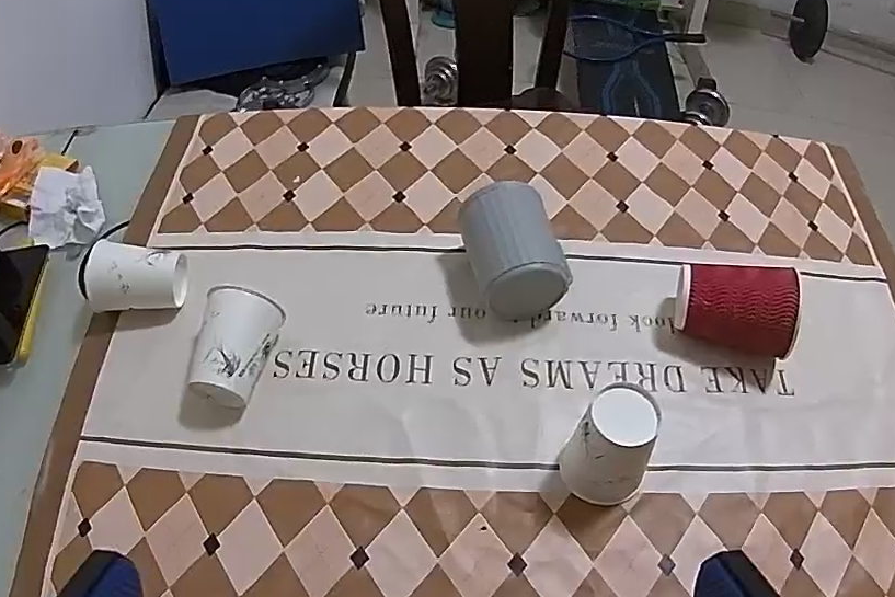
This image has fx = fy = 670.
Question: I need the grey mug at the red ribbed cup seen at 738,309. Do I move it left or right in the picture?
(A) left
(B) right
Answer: B

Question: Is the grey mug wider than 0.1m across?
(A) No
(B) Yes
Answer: A

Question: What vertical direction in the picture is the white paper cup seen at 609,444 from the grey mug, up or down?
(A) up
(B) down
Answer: B

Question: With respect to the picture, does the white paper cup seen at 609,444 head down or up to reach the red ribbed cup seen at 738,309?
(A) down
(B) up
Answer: B

